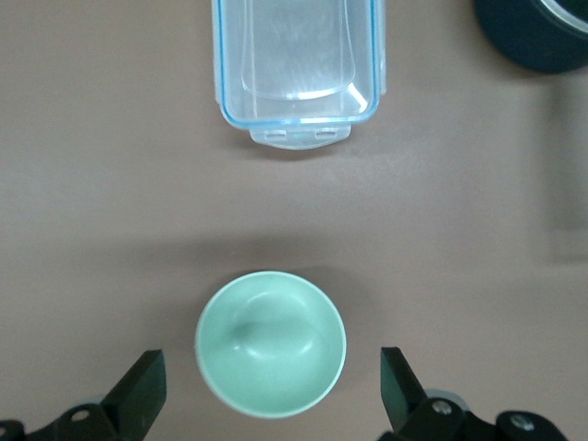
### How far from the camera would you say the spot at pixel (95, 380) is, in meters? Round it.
That's 0.38 m.

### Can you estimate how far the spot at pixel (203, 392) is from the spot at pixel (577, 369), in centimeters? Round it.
Approximately 38 cm.

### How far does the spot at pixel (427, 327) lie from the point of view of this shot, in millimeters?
363 mm.

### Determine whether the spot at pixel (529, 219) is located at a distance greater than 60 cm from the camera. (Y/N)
N.

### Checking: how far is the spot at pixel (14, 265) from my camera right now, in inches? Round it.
Somewhere near 15 in.

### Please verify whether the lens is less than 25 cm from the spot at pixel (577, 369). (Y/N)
N.

